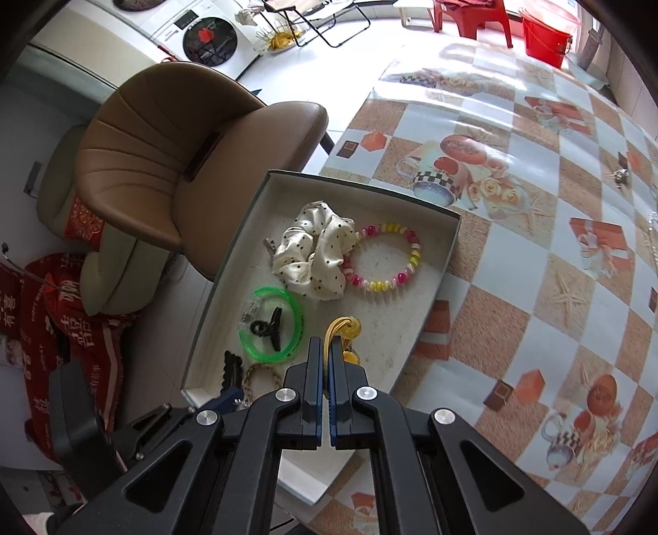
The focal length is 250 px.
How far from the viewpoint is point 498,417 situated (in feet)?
0.515

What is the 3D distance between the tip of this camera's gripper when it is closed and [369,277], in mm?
114

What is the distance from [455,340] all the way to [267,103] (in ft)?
5.471

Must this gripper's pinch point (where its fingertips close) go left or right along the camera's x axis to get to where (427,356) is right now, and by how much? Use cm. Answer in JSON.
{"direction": "right", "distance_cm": 9.0}

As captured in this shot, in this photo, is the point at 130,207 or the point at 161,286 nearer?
the point at 130,207

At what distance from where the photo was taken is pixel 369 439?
6.8 cm

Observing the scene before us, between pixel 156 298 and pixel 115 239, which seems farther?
pixel 156 298

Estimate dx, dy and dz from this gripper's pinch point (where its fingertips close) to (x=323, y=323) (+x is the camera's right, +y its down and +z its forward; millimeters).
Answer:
(0, 3, 108)

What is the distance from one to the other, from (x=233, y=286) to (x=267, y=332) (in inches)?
3.11

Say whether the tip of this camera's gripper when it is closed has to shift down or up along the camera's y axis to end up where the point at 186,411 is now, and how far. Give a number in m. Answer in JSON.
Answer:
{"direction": "down", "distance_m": 0.071}

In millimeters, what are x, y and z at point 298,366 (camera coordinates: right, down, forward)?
(-10, 36, 101)

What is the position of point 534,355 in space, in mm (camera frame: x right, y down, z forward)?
(184, 65, 155)

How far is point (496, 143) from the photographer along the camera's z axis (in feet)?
0.648

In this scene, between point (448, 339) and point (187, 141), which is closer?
point (448, 339)

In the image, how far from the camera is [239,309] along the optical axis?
0.934 ft

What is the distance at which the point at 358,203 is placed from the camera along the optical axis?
0.234 meters

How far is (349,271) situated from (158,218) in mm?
615

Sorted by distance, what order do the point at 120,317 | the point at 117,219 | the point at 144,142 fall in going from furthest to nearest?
1. the point at 120,317
2. the point at 144,142
3. the point at 117,219

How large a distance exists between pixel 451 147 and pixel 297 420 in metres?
0.281

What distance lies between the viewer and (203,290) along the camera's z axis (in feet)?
3.724

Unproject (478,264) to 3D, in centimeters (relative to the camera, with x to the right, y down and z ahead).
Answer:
(13.9, -1.4, 19.3)

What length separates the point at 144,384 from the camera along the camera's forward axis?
1.259m

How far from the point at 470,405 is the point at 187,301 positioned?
129.6 centimetres

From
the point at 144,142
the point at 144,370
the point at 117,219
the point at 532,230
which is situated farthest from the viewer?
the point at 144,370

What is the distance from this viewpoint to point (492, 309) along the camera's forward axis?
0.181m

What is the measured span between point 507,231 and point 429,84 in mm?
227

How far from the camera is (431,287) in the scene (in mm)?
204
